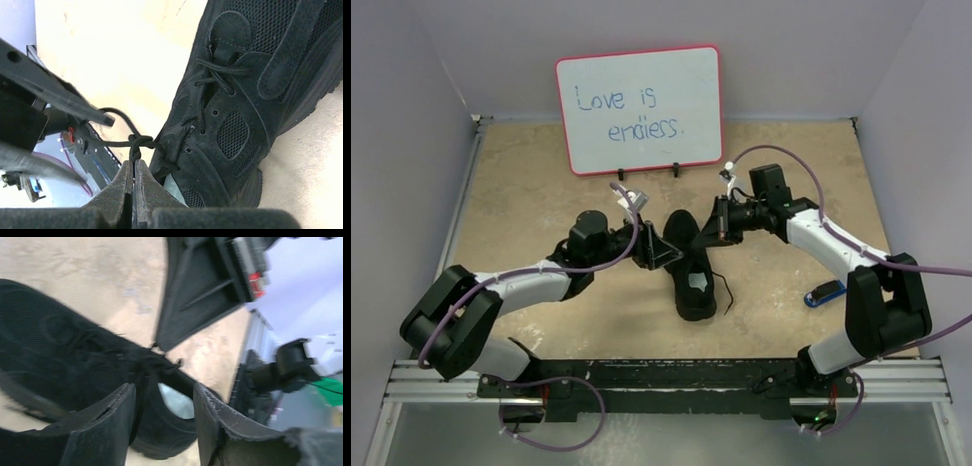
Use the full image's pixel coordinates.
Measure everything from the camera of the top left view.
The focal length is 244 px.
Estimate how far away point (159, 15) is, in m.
0.276
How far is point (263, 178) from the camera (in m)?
0.224
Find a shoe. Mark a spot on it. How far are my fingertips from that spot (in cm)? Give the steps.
Where the fingertips would meet: at (134, 163), depth ≈ 15.0 cm
Shoe: at (242, 95), depth ≈ 14.5 cm
Ahead = object depth − fingertip depth = 14.5 − 15.0 = -0.5 cm
Right of the fingertips ≈ 6.5 cm
Down from the fingertips ≈ -4.1 cm
Total distance = √(ahead² + right² + down²) = √((-0.5)² + 6.5² + (-4.1)²) = 7.7 cm
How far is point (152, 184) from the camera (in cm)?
10.1
